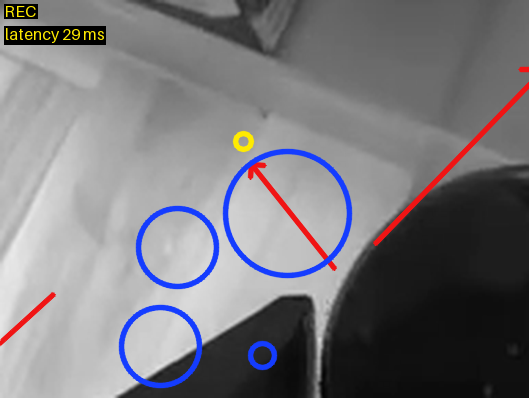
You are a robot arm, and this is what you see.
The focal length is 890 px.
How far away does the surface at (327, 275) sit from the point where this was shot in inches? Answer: 8.2 inches
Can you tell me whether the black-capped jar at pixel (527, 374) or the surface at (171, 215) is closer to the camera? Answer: the black-capped jar at pixel (527, 374)
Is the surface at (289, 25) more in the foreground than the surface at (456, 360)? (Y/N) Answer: N
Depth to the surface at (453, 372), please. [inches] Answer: 3.4 inches
